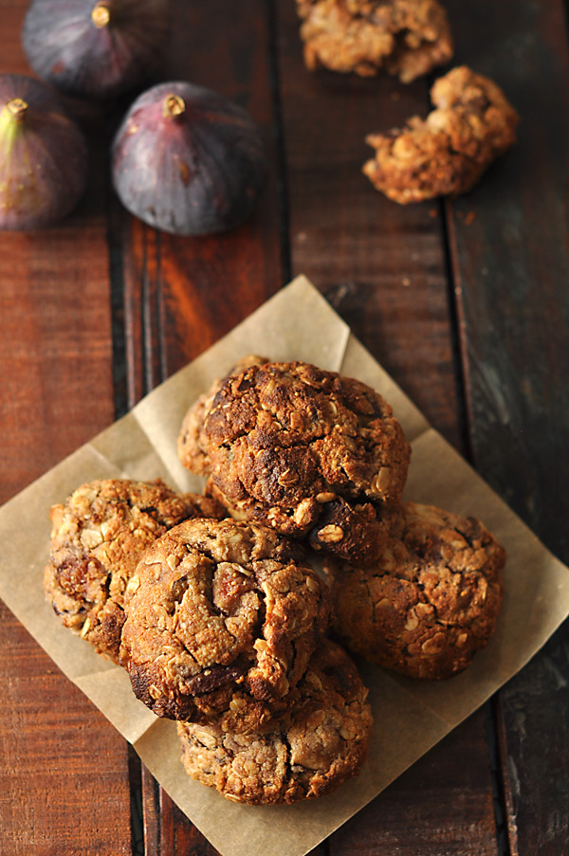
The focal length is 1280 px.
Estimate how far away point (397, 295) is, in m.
0.457
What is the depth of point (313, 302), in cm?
44.3
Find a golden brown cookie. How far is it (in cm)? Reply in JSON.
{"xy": [307, 455], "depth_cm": 36.6}
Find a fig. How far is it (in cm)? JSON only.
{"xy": [188, 159], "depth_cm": 41.9}
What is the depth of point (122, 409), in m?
0.441
